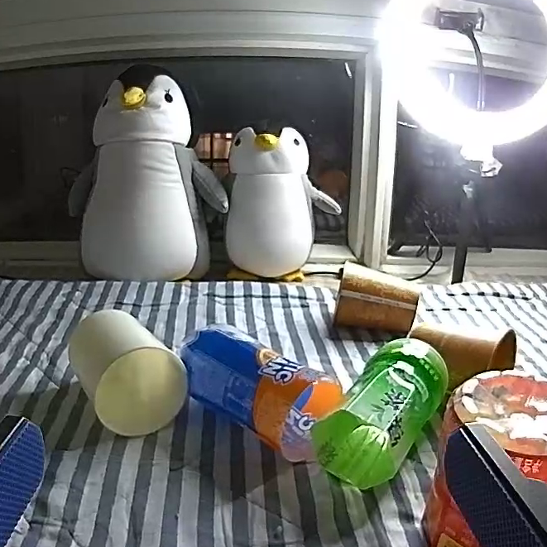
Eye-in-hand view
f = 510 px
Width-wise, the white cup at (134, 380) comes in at seven centimetres.
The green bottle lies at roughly thirty centimetres from the camera.
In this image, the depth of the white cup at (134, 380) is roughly thirty-six centimetres.
